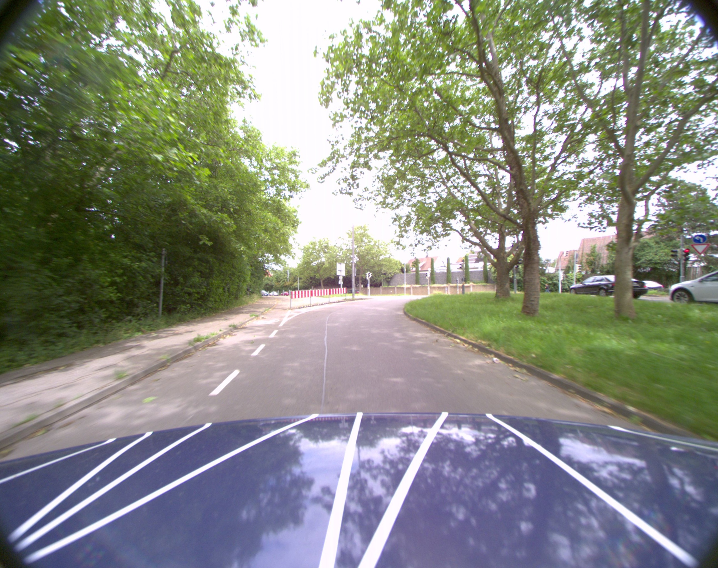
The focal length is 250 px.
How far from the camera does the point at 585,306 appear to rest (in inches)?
414

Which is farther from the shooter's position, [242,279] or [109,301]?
[242,279]

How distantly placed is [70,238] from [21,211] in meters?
0.83

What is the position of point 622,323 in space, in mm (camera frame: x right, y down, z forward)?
(7525, 1057, 7240)

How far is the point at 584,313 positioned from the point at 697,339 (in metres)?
3.87

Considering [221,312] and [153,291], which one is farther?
[221,312]

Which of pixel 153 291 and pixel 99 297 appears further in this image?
pixel 153 291

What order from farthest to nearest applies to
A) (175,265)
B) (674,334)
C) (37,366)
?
1. (175,265)
2. (674,334)
3. (37,366)

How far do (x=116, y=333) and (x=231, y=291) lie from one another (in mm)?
8810

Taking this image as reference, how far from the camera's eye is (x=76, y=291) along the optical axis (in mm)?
5895

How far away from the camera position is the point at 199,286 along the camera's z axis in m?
11.4

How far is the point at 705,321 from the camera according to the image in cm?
668

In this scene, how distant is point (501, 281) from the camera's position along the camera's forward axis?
14300mm

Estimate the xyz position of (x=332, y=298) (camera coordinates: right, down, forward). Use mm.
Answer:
(-3203, 1362, 29301)

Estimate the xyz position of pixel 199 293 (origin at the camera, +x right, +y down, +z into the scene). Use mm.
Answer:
(-7335, 320, 11514)

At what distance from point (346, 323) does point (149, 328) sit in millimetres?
6584

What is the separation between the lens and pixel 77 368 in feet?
15.7

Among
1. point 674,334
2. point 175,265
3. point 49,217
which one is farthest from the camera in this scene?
point 175,265

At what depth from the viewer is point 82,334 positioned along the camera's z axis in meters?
6.13

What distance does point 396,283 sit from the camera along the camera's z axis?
60.0m

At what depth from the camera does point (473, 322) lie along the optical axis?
8435mm

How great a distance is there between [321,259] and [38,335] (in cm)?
4508

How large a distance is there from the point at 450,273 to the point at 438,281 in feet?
12.1
